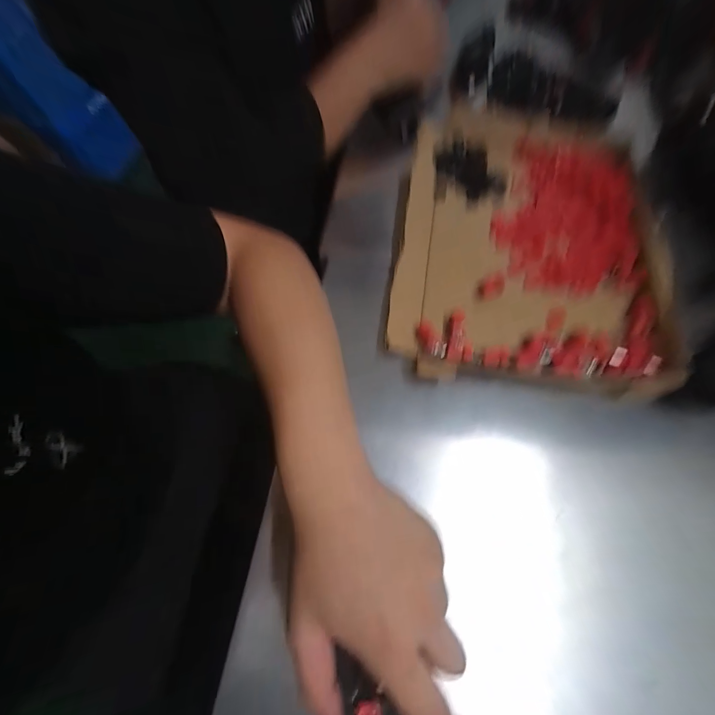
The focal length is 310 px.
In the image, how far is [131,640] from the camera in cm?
43.6

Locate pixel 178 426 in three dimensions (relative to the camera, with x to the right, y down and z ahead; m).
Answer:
(-0.316, 0.121, 0.546)

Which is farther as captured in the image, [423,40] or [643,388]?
[423,40]

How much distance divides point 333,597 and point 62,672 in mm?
509

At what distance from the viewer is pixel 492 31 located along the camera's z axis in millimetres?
468

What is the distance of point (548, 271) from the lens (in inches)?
13.13

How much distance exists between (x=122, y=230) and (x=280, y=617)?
411mm

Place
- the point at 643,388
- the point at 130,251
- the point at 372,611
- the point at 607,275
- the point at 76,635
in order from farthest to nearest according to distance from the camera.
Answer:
1. the point at 76,635
2. the point at 130,251
3. the point at 607,275
4. the point at 643,388
5. the point at 372,611

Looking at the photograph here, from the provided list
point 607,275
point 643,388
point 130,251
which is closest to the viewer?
point 643,388

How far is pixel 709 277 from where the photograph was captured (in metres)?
0.326

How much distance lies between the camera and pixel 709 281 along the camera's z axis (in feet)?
1.069

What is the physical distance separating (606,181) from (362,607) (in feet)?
1.616

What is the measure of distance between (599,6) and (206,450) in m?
1.044

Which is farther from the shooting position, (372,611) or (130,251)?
(130,251)

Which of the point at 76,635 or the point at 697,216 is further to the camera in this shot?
the point at 76,635

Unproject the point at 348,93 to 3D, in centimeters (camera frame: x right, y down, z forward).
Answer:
(-1.1, -34.4, 40.4)

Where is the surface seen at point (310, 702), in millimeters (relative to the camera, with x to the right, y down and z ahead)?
(-26, 187, 168)

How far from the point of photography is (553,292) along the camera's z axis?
0.321 m

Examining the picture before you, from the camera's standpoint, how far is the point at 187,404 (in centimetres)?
54.7

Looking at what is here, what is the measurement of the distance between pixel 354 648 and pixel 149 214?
411 millimetres

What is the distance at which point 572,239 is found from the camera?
347mm

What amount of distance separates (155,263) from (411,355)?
34.1 centimetres

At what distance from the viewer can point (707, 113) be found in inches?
15.62
